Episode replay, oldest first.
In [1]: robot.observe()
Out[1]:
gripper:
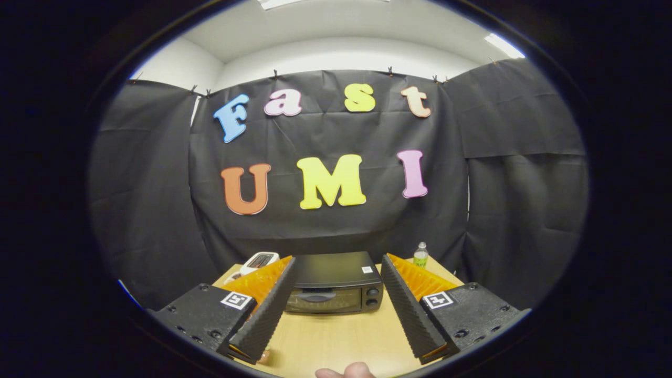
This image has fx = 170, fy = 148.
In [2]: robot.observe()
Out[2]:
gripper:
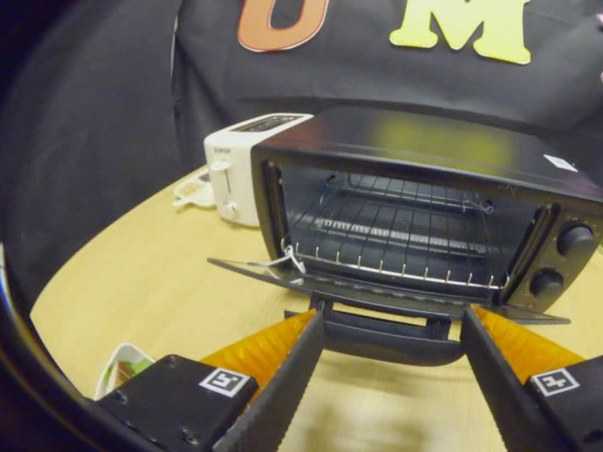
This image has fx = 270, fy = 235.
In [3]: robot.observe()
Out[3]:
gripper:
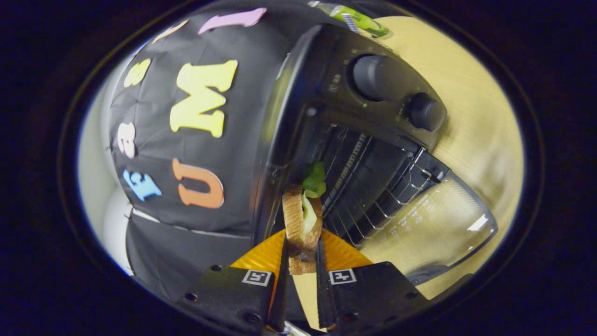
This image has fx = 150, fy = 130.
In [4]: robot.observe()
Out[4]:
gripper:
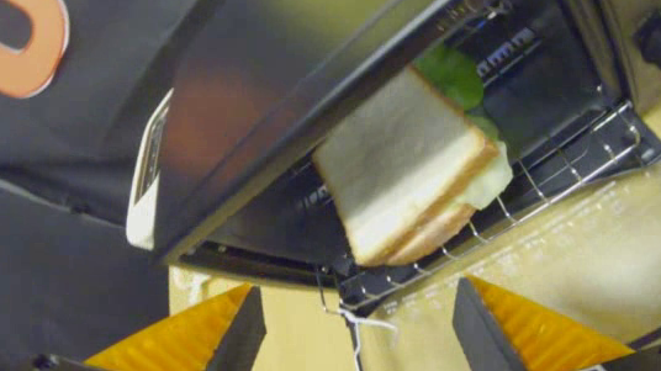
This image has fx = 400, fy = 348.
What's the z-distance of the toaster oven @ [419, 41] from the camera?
approximately 13.3 centimeters
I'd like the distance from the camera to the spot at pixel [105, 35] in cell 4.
approximately 51.8 centimeters
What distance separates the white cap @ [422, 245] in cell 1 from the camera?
approximately 60.8 centimeters
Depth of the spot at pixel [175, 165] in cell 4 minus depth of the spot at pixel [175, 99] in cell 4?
approximately -6.1 centimeters
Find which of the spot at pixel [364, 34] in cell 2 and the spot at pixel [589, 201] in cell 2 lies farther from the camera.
the spot at pixel [364, 34] in cell 2
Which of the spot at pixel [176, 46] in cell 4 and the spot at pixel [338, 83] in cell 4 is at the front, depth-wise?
the spot at pixel [338, 83] in cell 4
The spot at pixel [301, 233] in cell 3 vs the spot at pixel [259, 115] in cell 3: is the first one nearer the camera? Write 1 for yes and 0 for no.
1
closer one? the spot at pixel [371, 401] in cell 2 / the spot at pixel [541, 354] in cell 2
the spot at pixel [541, 354] in cell 2
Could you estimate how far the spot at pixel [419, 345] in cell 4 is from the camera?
approximately 29.7 centimeters
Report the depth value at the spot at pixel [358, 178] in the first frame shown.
approximately 90.7 centimeters
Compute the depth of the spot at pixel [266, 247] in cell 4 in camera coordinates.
approximately 28.4 centimeters
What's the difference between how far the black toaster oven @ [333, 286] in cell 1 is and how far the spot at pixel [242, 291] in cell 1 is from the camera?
approximately 34.1 centimeters
